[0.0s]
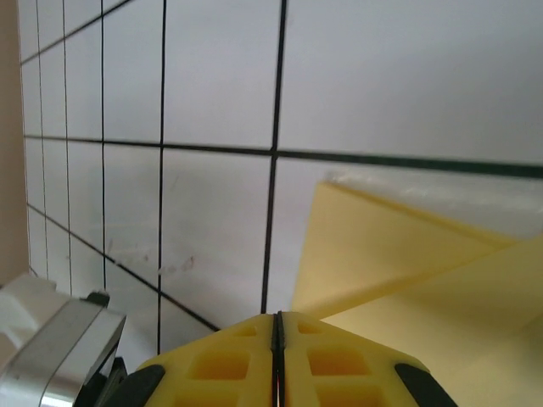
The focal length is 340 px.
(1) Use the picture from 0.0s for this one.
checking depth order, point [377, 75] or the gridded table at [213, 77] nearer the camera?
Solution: Point [377, 75].
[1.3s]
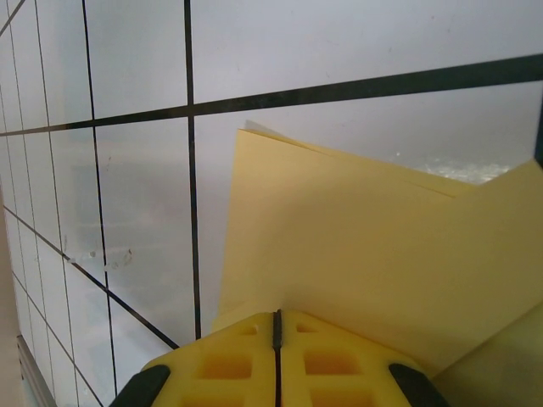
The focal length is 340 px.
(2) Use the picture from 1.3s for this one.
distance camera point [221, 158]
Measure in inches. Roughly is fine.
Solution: 4 inches.
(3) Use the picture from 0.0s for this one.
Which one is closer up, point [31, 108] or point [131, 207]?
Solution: Point [131, 207].
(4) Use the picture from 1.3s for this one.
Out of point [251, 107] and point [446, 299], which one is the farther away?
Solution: Point [251, 107].
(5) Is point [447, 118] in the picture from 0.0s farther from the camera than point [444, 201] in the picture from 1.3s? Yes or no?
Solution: Yes.
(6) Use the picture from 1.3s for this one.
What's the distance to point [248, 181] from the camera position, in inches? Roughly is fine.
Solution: 4 inches.
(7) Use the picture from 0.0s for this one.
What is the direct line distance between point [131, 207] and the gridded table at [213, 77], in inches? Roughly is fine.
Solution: 5 inches.
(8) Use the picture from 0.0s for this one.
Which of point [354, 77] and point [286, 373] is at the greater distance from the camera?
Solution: Point [354, 77].
